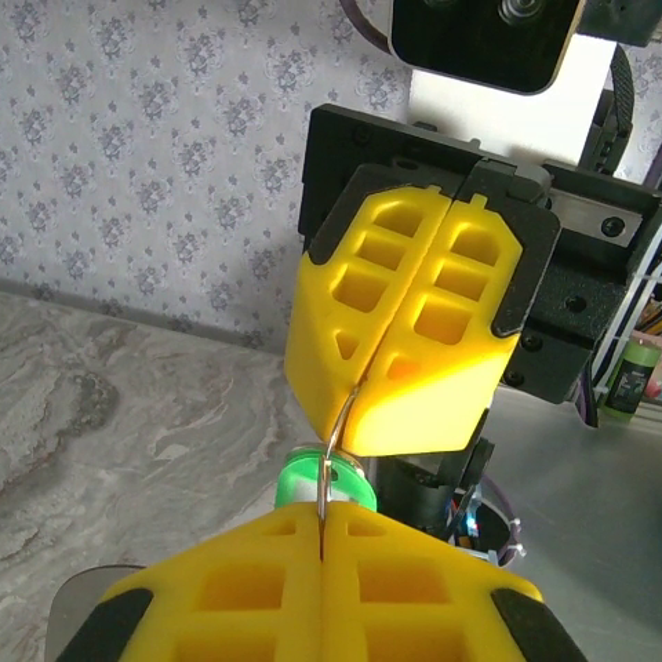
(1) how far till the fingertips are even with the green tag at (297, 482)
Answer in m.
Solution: That'd be 0.015 m.
